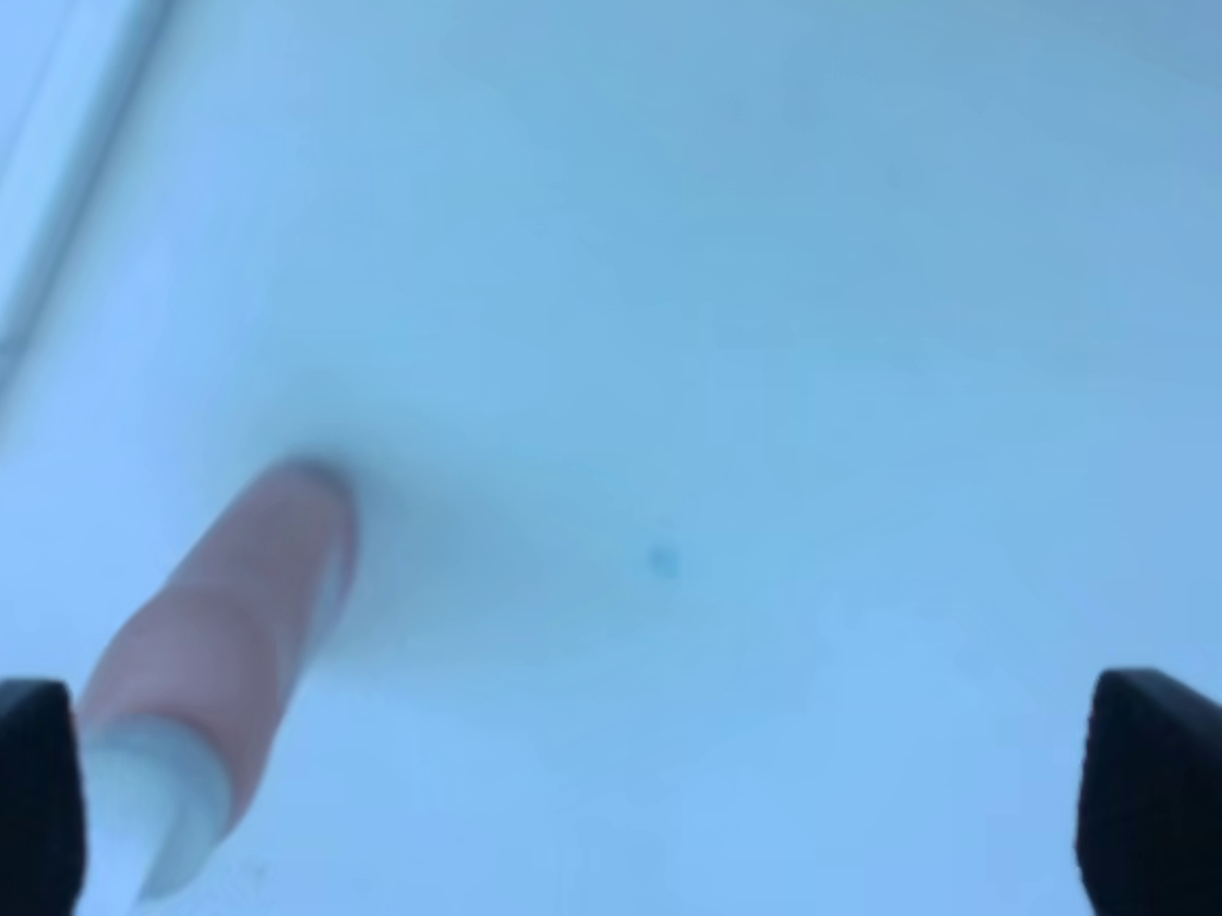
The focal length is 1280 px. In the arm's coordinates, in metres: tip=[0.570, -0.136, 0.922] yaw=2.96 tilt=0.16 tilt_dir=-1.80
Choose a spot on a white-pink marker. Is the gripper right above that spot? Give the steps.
White-pink marker: pixel (108, 34)
Spot straight below the gripper: (530, 366)
Error right in the image: about -0.087 m
Error up in the image: about 0.069 m
Image right, in the arm's axes = (cos(yaw), sin(yaw)) = (cos(2.96), sin(2.96)) = (-0.984, 0.181)
Image up, in the arm's axes = (-sin(yaw), cos(yaw)) = (-0.181, -0.984)
Move = error right * image right + error up * image up = -0.087 * (-0.984, 0.181) + 0.069 * (-0.181, -0.984) = (0.073, -0.084) m
Target = tip + move = (0.570, -0.136) + (0.073, -0.084) = (0.643, -0.220) m
Length of the move = sqrt(0.073^2 + (-0.084)^2) = 0.111 m
Lined up (within 0.02 m)? 0.111 >= 0.02, so no
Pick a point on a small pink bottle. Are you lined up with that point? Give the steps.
Small pink bottle: pixel (182, 705)
Spot straight below the gripper: (530, 366)
Error right in the image: about -0.058 m
Error up in the image: about -0.038 m
Image right, in the arm's axes = (cos(yaw), sin(yaw)) = (cos(2.96), sin(2.96)) = (-0.984, 0.181)
Image up, in the arm's axes = (-sin(yaw), cos(yaw)) = (-0.181, -0.984)
Move = error right * image right + error up * image up = -0.058 * (-0.984, 0.181) + (-0.038) * (-0.181, -0.984) = (0.064, 0.027) m
Target = tip + move = (0.570, -0.136) + (0.064, 0.027) = (0.634, -0.109) m
Length of the move = sqrt(0.064^2 + 0.027^2) = 0.069 m
Lined up (within 0.02 m)? 0.069 >= 0.02, so no
